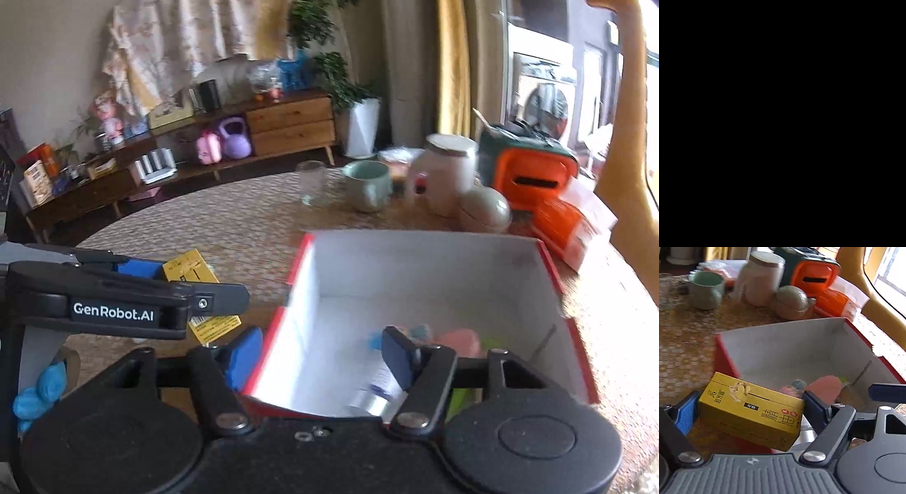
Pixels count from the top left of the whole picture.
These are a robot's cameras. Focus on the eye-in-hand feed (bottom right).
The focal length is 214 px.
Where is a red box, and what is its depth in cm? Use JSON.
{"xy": [811, 338], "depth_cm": 40.4}
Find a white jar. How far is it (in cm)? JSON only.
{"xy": [763, 279], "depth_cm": 51.3}
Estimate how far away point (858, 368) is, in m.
0.391
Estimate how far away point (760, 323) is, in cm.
52.1
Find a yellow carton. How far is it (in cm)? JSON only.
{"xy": [754, 418], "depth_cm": 12.4}
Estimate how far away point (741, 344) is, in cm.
33.6
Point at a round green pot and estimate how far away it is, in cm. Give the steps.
Pixel: (791, 301)
Endpoints: (771, 307), (808, 298)
Size in pixels = sqrt((808 - 771)^2 + (307 - 298)^2) = 38 px
Actual size ≈ 9.7 cm
Depth = focal length * actual size / size in pixels = 214 * 9.7 / 38 = 54.6 cm
